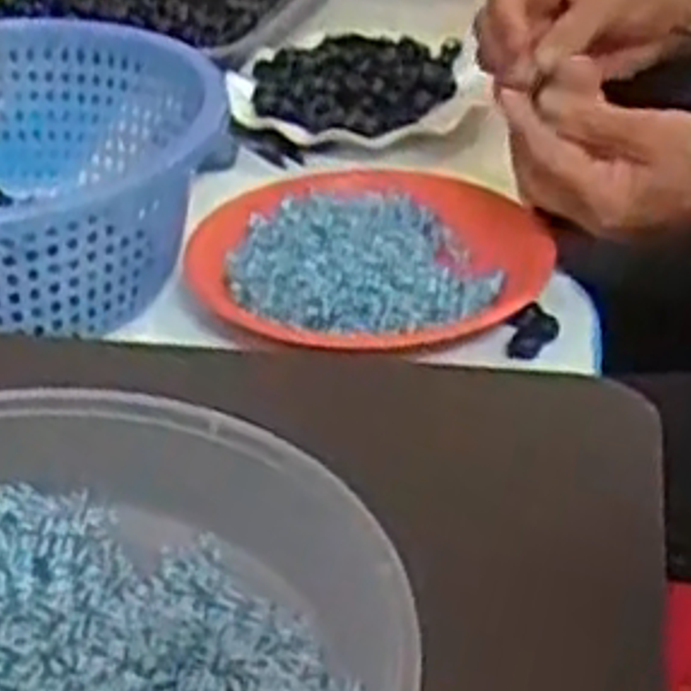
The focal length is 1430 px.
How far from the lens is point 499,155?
88.4 centimetres

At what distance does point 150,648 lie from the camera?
1.307ft

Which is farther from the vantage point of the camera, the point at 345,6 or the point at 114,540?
the point at 345,6

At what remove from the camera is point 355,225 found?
806 mm

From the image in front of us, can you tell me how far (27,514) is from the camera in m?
0.458

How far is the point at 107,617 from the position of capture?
414 mm

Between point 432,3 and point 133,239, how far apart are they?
552mm

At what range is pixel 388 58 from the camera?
105.9cm

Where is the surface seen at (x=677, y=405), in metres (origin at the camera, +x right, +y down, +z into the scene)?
(0.193, 0.035, 0.849)

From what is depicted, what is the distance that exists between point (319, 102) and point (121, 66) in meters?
0.177

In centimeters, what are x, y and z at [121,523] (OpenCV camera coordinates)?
(-7.2, 5.7, 45.7)

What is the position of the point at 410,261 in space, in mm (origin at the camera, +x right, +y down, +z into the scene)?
(35, -46, 779)

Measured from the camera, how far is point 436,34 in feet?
3.866

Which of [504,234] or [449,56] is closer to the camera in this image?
[504,234]

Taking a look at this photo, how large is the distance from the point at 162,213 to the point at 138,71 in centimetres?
17.7

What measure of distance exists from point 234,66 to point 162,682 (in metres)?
0.770

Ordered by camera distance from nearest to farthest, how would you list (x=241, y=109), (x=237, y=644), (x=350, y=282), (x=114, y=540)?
(x=237, y=644)
(x=114, y=540)
(x=350, y=282)
(x=241, y=109)

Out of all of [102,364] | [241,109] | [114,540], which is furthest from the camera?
[241,109]

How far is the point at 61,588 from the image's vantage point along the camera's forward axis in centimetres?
42.6

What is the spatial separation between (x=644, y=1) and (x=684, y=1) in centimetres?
3.0

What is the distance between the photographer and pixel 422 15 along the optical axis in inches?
47.77

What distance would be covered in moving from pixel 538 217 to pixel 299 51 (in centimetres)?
31.4

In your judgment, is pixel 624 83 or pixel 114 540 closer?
pixel 114 540
